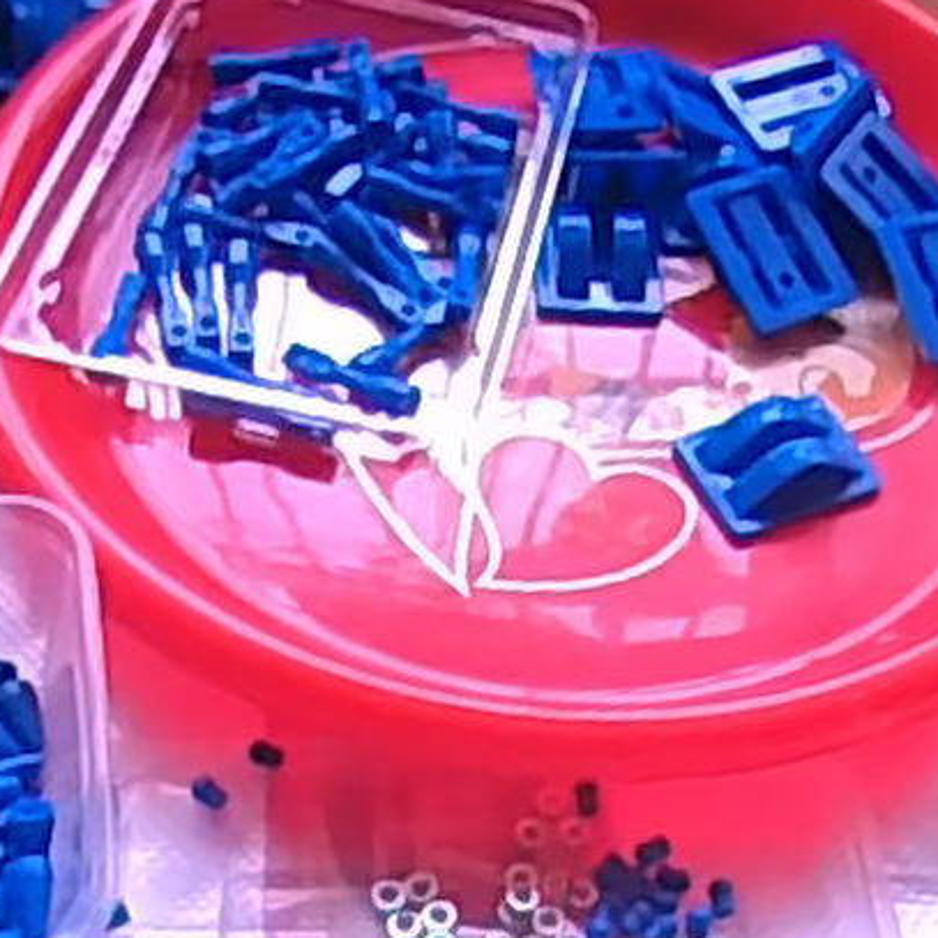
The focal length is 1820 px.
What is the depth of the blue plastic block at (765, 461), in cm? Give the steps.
Endpoints: (703, 507), (851, 434)
Real size: about 4.1 cm
Size in the image = sqrt((851 - 703)^2 + (507 - 434)^2) = 165 px
Depth = focal length * real size / size in the image = 1820 * 4.1 / 165 = 45.2 cm
